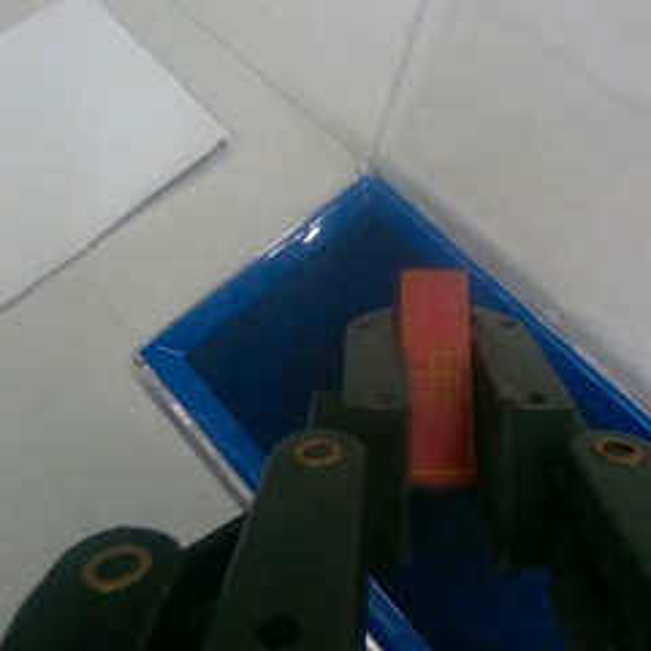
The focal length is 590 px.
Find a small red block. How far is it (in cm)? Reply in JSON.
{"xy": [438, 394], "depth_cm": 9.0}
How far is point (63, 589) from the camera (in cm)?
5.4
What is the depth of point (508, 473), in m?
0.08
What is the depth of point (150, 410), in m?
0.16
